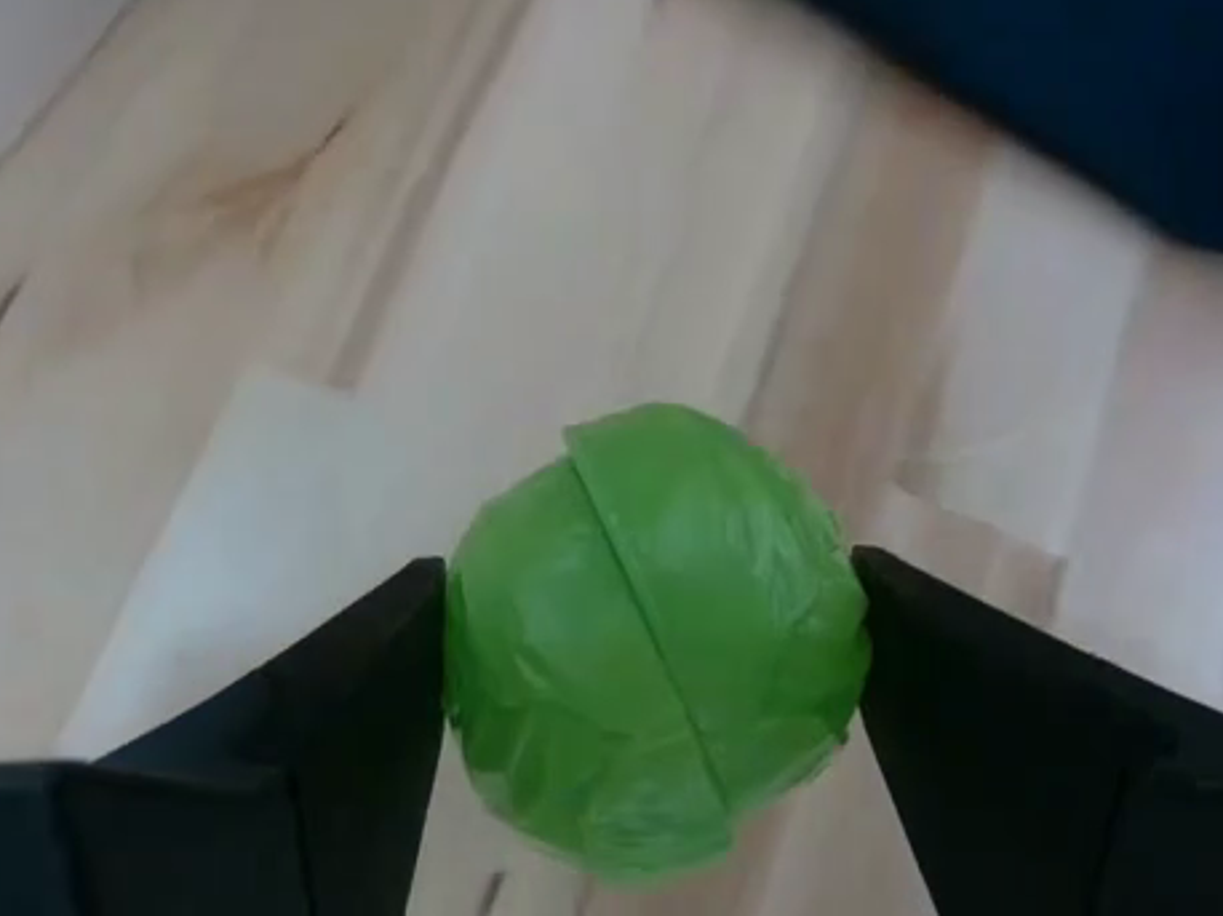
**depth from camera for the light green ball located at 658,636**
93 mm

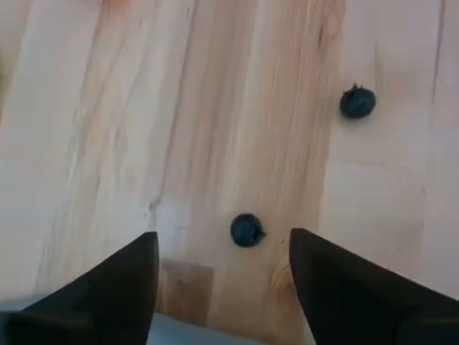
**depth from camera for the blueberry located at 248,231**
155 mm

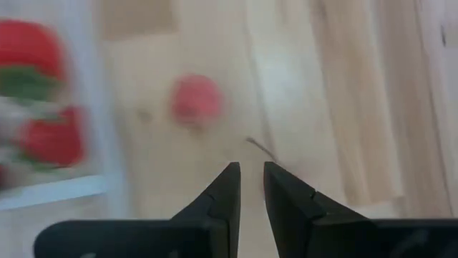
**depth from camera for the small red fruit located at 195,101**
132 mm

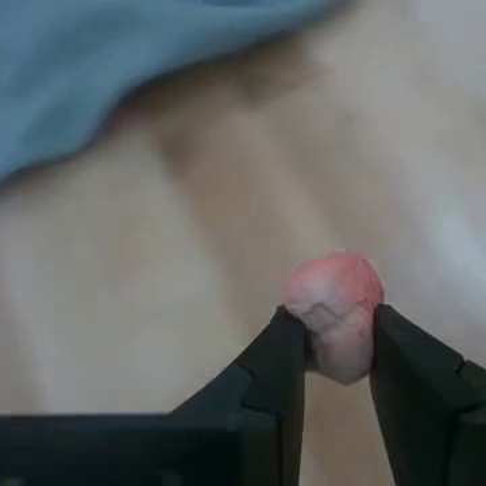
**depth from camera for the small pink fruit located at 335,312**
96 mm

